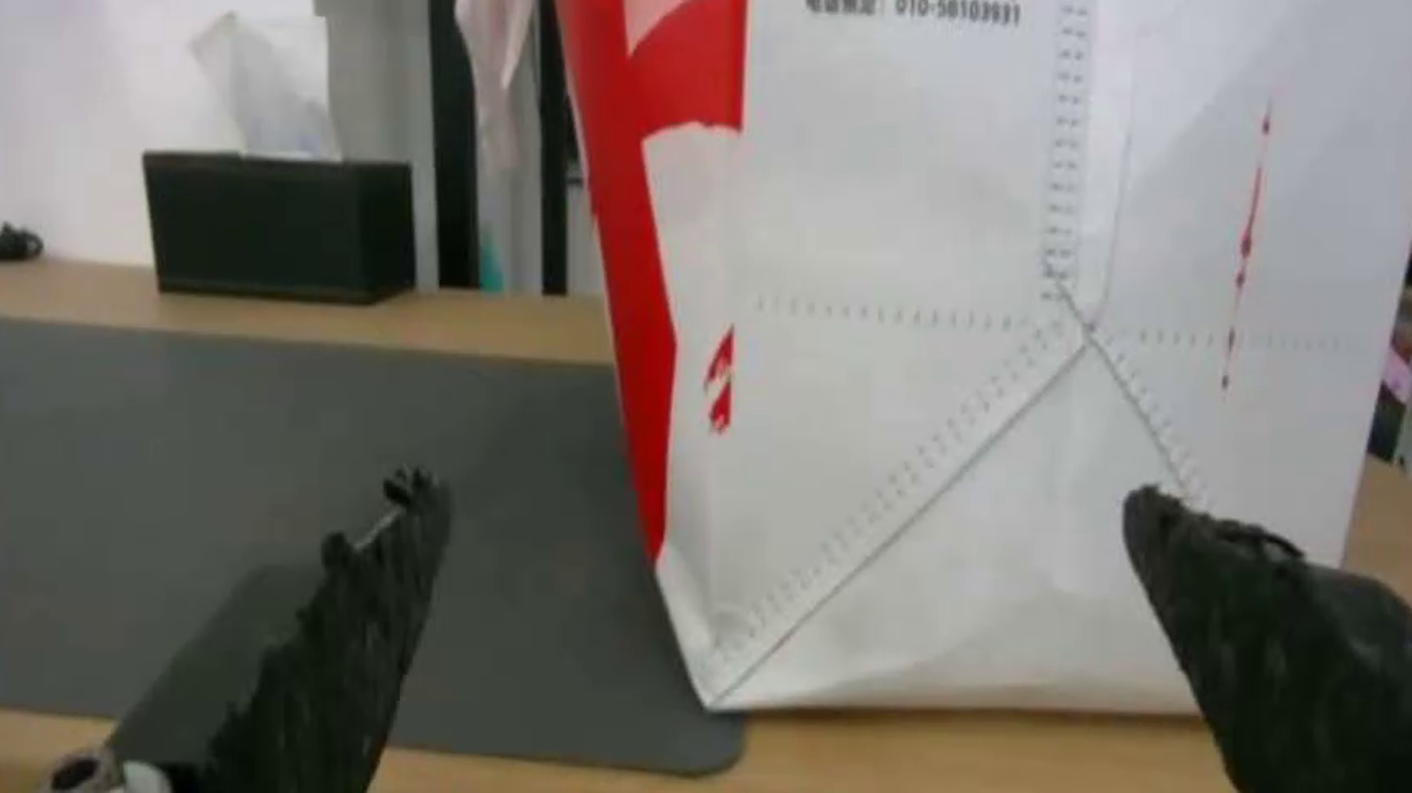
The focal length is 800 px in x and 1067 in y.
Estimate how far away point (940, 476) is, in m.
0.238
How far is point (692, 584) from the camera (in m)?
0.260
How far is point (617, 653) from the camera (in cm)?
28.5
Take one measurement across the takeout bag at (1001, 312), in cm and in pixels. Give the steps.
Actual size ≈ 24.7 cm
Opposite edges: (611, 312), (1396, 312)
Size in pixels = 1396 - 611 = 785 px
